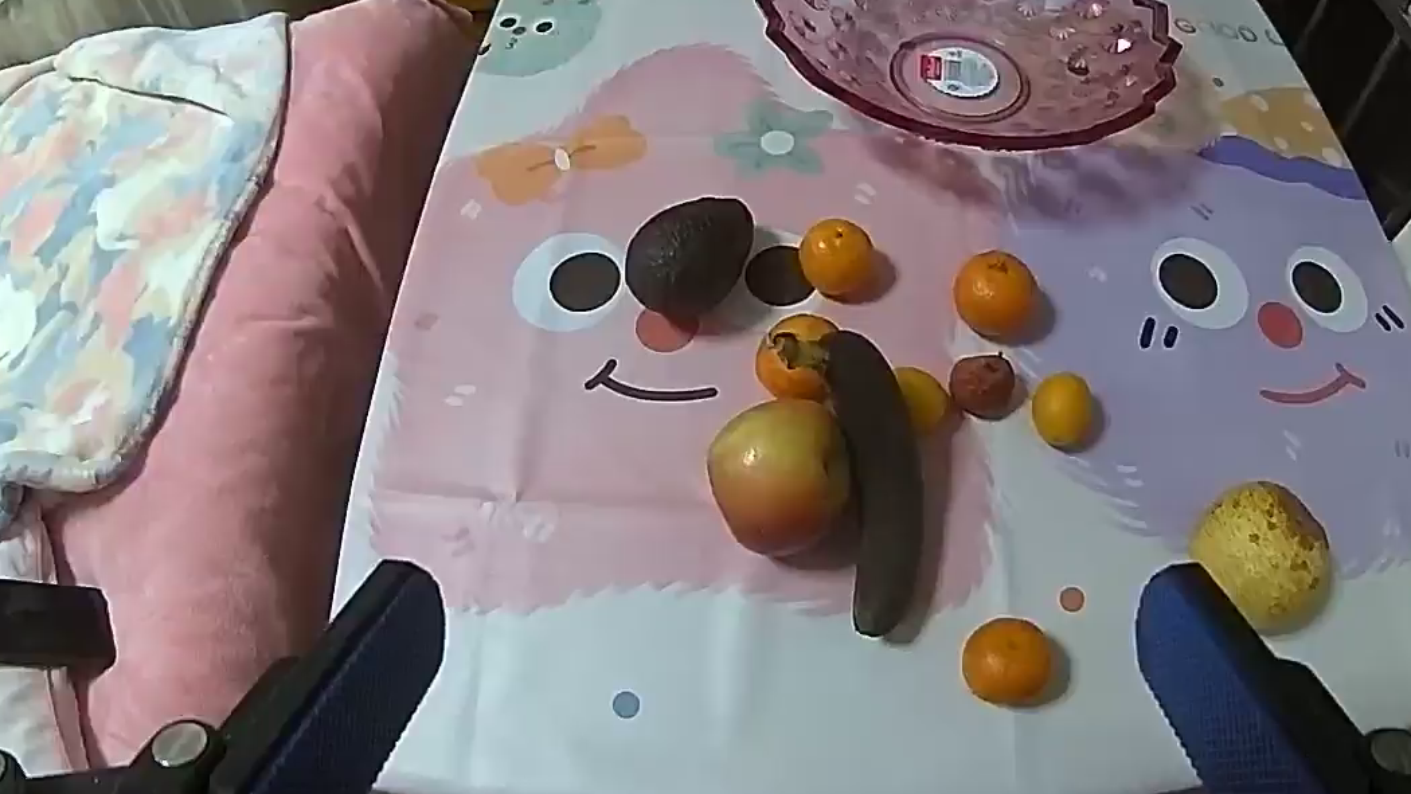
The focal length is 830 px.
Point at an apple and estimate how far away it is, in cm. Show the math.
Pixel: (780, 477)
Edge pixels: (756, 406), (807, 548)
Size in pixels = √((807 - 756)² + (548 - 406)²) = 151 px
Actual size ≈ 6.4 cm
Depth = focal length · actual size / size in pixels = 830 · 6.4 / 151 = 35.2 cm
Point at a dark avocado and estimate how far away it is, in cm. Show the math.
Pixel: (688, 255)
Edge pixels: (653, 216), (730, 293)
Size in pixels = √((730 - 653)² + (293 - 216)²) = 109 px
Actual size ≈ 5.6 cm
Depth = focal length · actual size / size in pixels = 830 · 5.6 / 109 = 42.6 cm
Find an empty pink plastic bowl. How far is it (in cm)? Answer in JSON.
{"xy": [968, 31], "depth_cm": 57.4}
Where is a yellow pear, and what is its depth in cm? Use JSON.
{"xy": [1263, 555], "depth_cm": 31.6}
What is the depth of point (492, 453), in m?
0.409
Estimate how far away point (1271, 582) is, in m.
0.312
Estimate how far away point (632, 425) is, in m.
0.416
